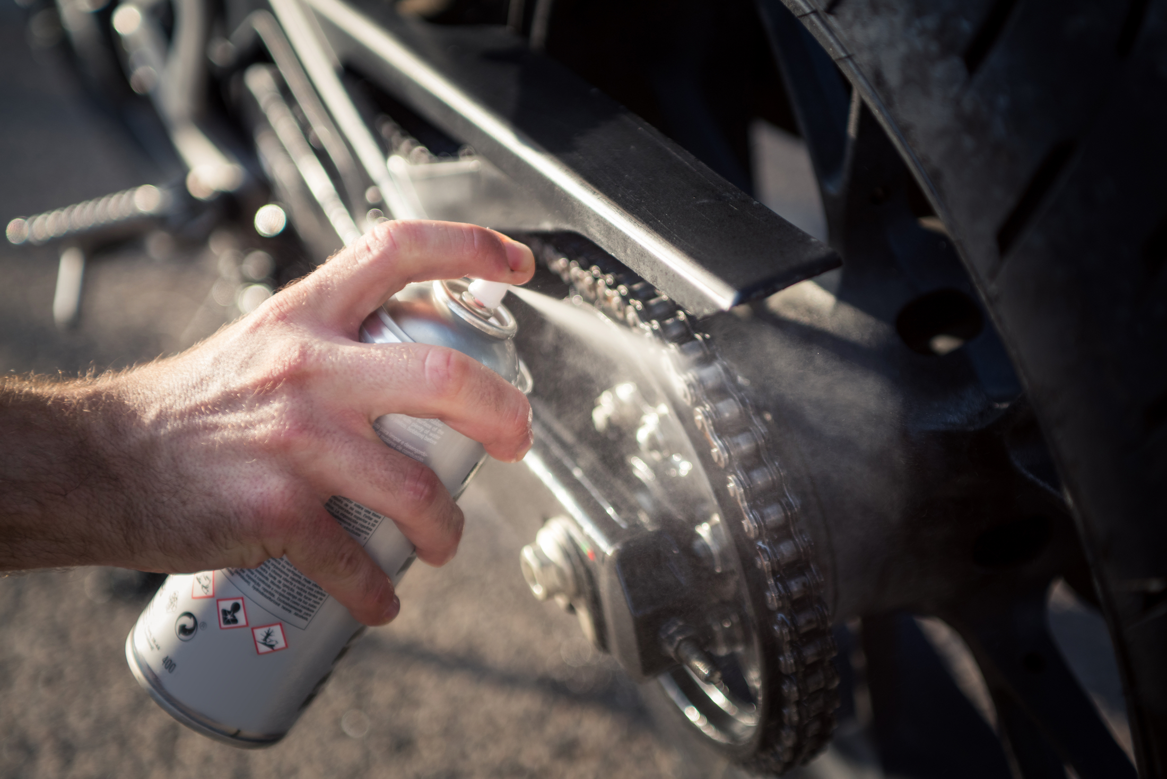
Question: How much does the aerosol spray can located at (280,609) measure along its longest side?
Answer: 0.182 meters

